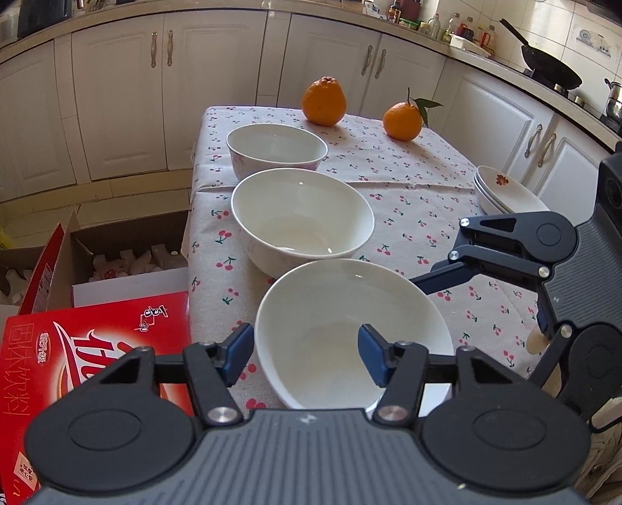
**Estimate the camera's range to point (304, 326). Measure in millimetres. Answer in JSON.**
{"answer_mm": 174}

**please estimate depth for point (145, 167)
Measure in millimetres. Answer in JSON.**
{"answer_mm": 1052}

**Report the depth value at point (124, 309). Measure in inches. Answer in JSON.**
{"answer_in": 12.7}

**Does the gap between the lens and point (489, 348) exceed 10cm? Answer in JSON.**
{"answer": true}

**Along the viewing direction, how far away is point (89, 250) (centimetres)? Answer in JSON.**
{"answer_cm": 58.7}

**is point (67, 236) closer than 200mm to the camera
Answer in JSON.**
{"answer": false}

